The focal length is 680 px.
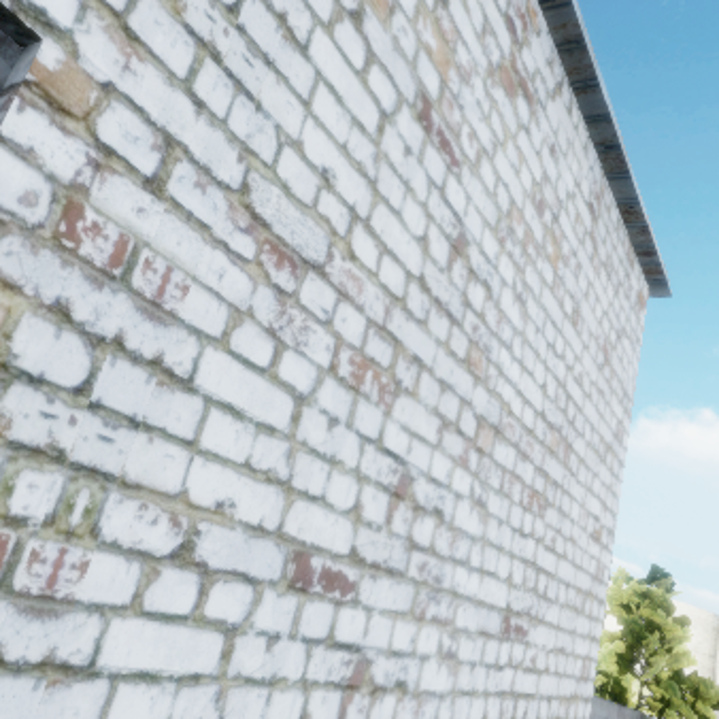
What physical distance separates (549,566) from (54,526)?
6.67 metres

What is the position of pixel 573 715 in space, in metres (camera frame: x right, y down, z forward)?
(2.64, 4.50, 9.37)

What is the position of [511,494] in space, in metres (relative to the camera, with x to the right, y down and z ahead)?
(1.44, 1.30, 6.98)

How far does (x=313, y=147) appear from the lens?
3.87 metres

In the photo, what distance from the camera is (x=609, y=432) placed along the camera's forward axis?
33.3 feet

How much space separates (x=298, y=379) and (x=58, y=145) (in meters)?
1.90

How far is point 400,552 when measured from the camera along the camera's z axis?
5.11 meters

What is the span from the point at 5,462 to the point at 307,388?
1880 mm

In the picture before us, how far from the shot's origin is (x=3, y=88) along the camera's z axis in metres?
2.41

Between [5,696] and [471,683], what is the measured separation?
189 inches

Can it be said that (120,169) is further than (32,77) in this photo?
Yes

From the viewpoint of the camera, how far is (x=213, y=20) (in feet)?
10.2

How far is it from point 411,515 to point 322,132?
113 inches

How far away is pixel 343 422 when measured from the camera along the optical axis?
4.34m

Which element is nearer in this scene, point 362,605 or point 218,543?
point 218,543

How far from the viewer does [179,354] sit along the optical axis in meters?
3.11

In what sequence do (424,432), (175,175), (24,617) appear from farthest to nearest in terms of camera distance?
(424,432)
(175,175)
(24,617)

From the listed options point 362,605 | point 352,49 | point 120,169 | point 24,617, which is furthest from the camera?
point 362,605

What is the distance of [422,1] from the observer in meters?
4.82

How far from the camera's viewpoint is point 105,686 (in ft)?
9.53

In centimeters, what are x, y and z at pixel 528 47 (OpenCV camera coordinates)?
(159, -301, 663)

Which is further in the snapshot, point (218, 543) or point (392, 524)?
point (392, 524)

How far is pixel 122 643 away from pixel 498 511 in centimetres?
442
